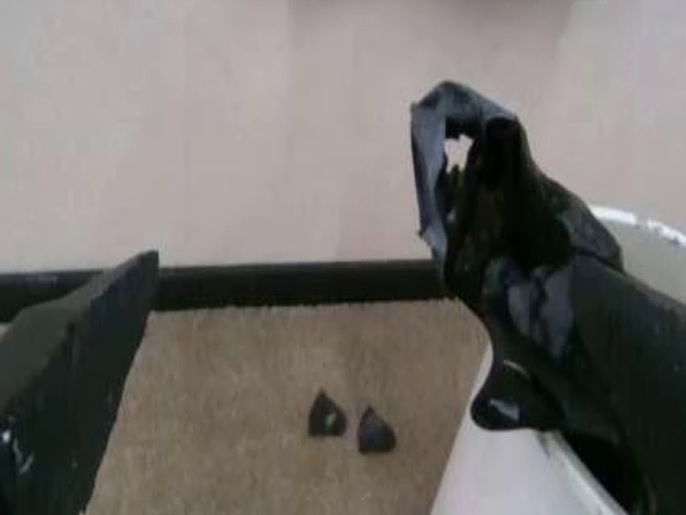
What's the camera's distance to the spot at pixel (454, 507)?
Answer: That's 17in.
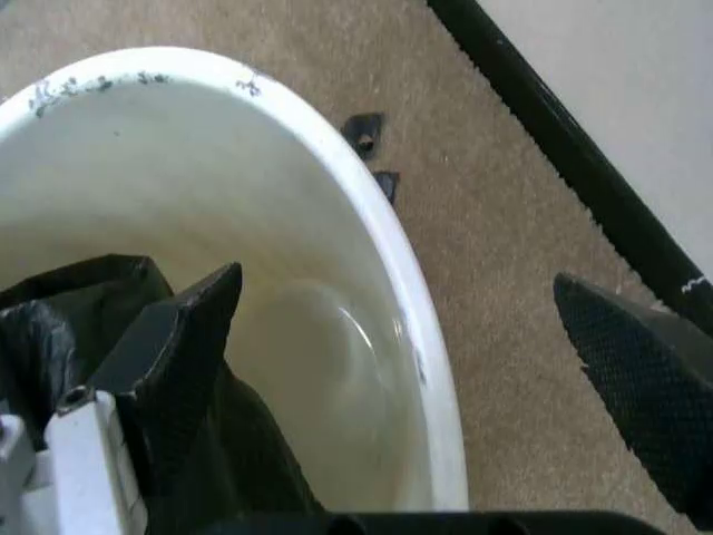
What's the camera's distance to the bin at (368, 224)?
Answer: That's 5in.
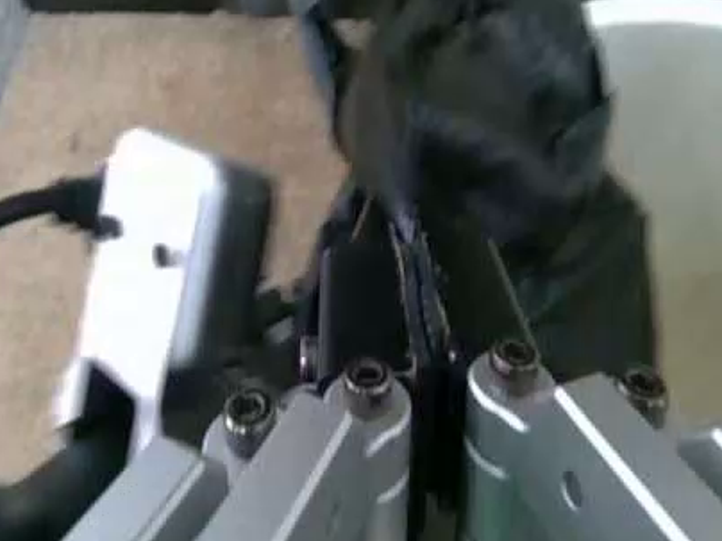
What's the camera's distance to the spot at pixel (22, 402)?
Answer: That's 22in.
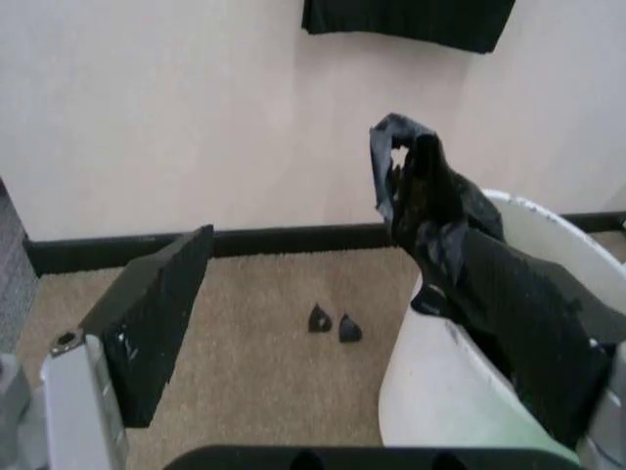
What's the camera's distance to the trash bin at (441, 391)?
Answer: That's 13in.
